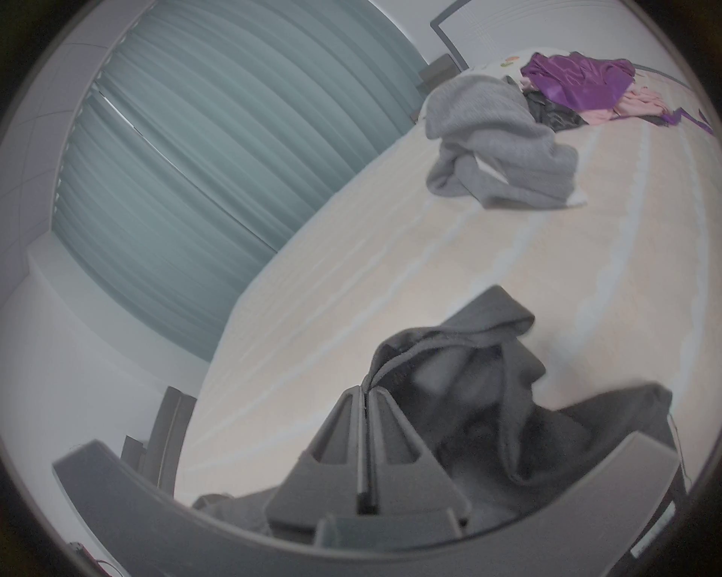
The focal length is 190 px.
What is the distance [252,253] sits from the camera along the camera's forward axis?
1305mm

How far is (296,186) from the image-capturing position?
113.1 cm

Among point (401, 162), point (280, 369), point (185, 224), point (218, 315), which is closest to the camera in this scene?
point (280, 369)

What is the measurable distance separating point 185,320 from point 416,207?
7.222 ft

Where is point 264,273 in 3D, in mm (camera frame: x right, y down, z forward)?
(-492, -81, 939)

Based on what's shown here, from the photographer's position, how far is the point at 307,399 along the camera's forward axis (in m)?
0.19

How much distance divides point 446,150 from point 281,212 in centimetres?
122.2

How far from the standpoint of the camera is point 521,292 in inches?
4.40

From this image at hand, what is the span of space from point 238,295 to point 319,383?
1611mm

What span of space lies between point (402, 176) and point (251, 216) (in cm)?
115.5

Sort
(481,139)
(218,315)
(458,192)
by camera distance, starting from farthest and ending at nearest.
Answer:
(218,315) → (458,192) → (481,139)

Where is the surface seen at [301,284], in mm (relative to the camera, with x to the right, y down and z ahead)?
(-131, -11, 419)

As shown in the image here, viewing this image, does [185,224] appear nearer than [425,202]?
No

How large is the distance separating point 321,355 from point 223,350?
0.67 m

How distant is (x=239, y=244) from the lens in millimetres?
1248

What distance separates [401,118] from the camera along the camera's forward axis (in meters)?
1.03

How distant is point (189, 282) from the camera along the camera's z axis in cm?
130.3

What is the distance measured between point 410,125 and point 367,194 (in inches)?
42.76

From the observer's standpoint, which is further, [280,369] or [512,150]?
[280,369]

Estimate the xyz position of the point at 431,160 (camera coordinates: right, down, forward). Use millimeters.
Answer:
(151, -275, 355)

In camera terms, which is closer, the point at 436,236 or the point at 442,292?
the point at 442,292

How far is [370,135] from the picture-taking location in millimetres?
1041

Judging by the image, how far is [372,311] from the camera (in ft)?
0.68
